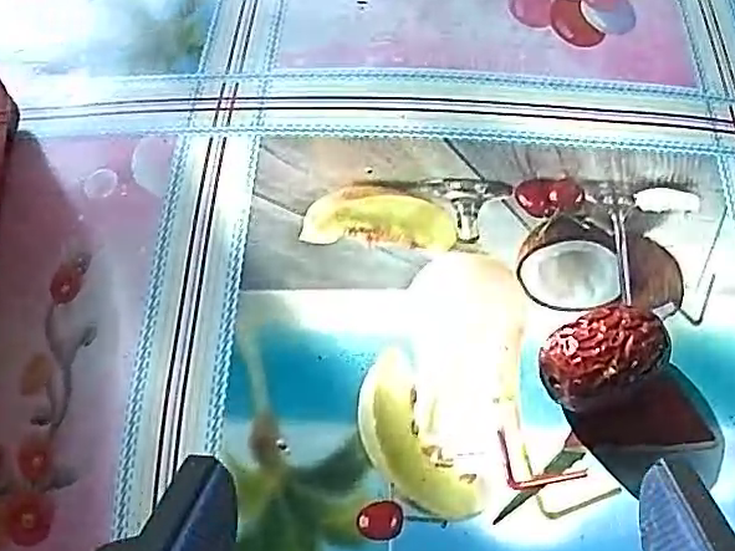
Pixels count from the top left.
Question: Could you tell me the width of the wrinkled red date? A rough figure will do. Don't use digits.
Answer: nineteen millimetres

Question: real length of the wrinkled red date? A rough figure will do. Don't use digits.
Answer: twenty-eight millimetres

